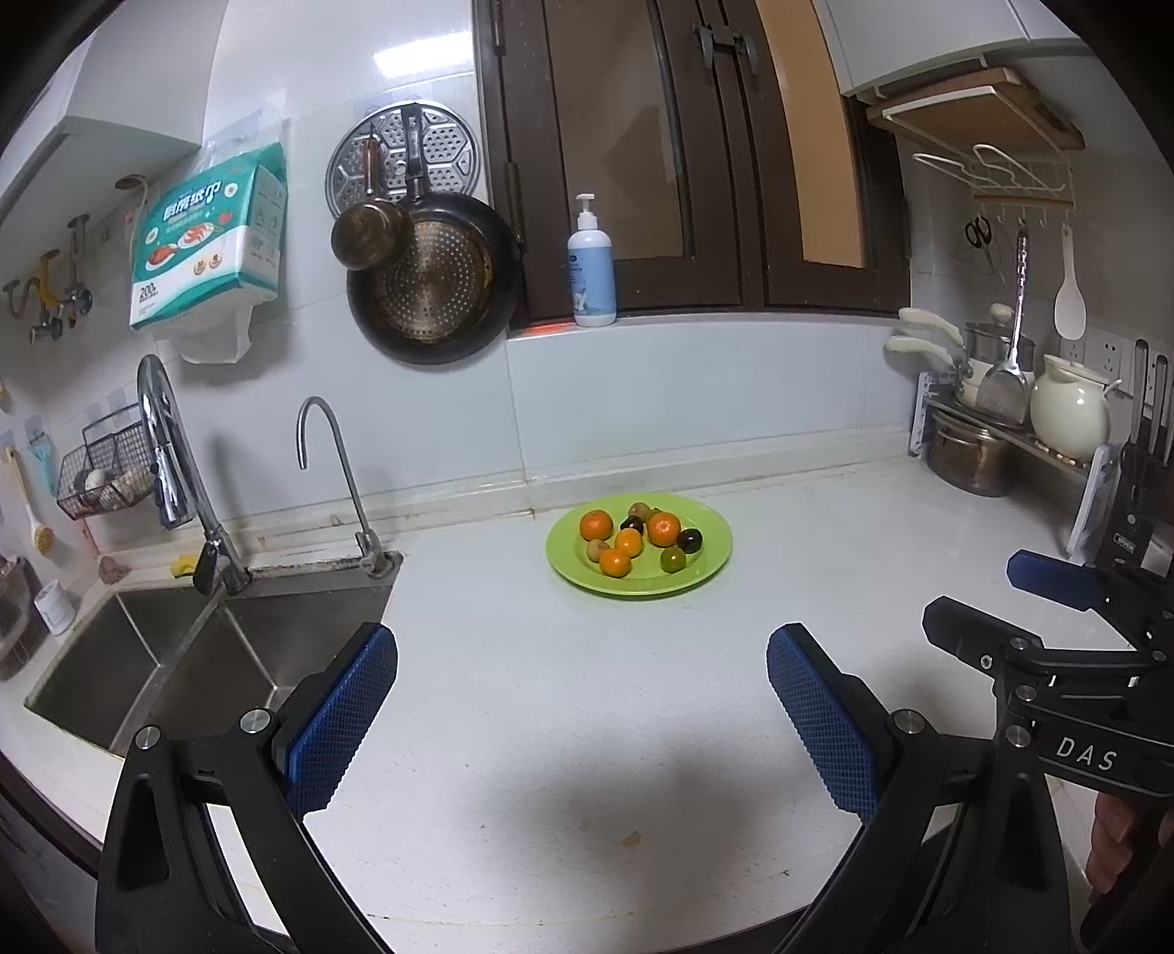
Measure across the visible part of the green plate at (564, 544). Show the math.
Actual size: about 21.7 cm
Edge pixels: (546, 545), (731, 545)
Size in pixels = 731 - 546 = 185 px
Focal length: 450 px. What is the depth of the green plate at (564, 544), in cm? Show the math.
Distance = focal length * actual size / size in pixels = 450 * 21.7 / 185 = 52.8 cm
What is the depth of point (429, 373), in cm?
56.2
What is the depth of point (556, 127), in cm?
48.6
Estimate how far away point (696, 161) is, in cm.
52.7
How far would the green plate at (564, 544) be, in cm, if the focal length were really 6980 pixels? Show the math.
Distance = focal length * actual size / size in pixels = 6980 * 21.7 / 185 = 818.7 cm
